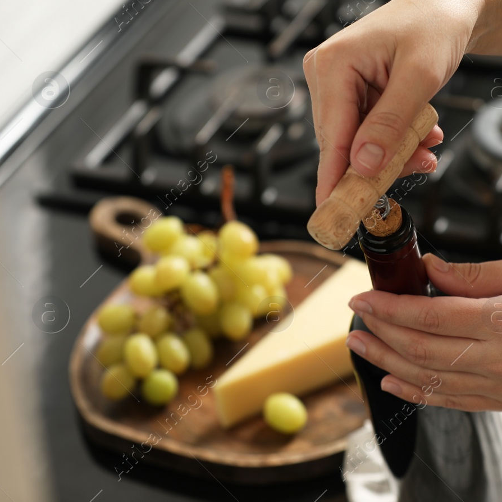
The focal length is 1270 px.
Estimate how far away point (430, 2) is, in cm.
78.5
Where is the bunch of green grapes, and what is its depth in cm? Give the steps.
Position in the image: (186, 307)
Opposite edges: (101, 386), (256, 241)
Size in the image = sqrt((256 - 101)**2 + (386 - 241)**2) = 212 px
Physical size ~ 17.3 cm
Depth = focal length * physical size / size in the image = 1270 * 17.3 / 212 = 103.6 cm
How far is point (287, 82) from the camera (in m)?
1.247
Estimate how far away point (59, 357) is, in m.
1.053
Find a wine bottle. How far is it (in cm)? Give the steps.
Position in the image: (404, 280)
Opposite edges: (391, 199), (393, 474)
Size in the image = sqrt((393 - 391)**2 + (474 - 199)**2) = 275 px
Physical size ~ 17.0 cm
Depth = focal length * physical size / size in the image = 1270 * 17.0 / 275 = 78.5 cm
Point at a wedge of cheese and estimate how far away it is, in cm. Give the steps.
Position in the image: (296, 350)
Opposite edges: (220, 422), (369, 280)
Size in the image = sqrt((369 - 220)**2 + (422 - 280)**2) = 206 px
Physical size ~ 16.6 cm
Depth = focal length * physical size / size in the image = 1270 * 16.6 / 206 = 102.3 cm
